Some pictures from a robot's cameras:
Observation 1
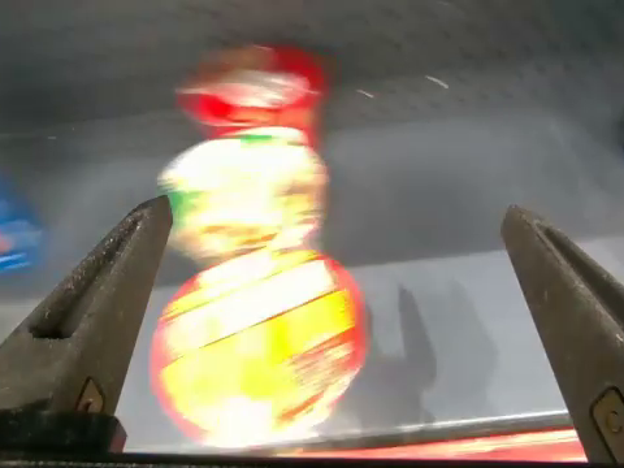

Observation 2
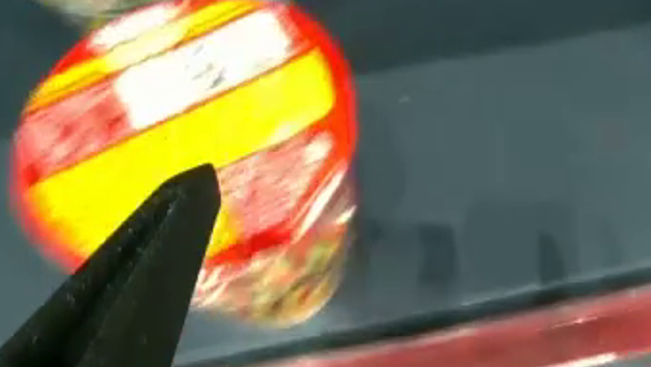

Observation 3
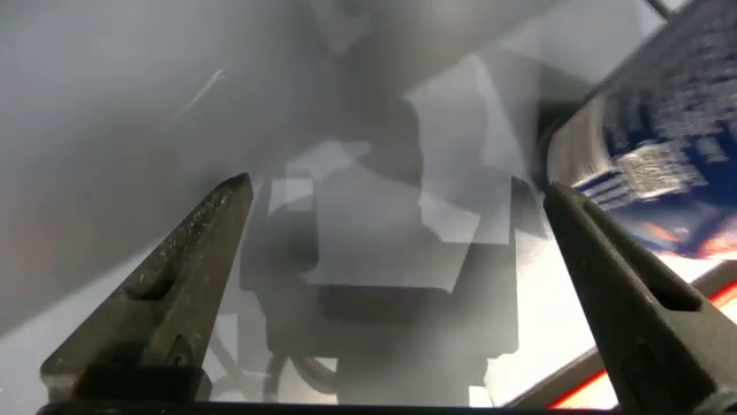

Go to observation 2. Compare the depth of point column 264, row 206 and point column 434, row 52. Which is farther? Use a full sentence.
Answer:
Between point column 264, row 206 and point column 434, row 52, the object deeper in the scene is point column 434, row 52.
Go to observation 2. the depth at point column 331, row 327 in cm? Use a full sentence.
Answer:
Looking through the camera, point column 331, row 327 is about 25.9 cm away.
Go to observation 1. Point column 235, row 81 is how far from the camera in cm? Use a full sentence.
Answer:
Measured from the camera, point column 235, row 81 is 33.7 cm away.
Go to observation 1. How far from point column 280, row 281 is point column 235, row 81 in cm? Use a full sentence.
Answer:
The direct distance between point column 235, row 81 and point column 280, row 281 works out to 18.9 cm.
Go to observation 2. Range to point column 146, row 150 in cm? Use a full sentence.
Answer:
Point column 146, row 150 sits 17.9 cm from the camera.
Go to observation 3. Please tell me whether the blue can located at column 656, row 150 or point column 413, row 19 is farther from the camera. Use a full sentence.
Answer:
Of the pair the blue can located at column 656, row 150 and point column 413, row 19, the one farther out is point column 413, row 19.
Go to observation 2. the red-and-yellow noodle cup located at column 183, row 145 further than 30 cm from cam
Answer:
no
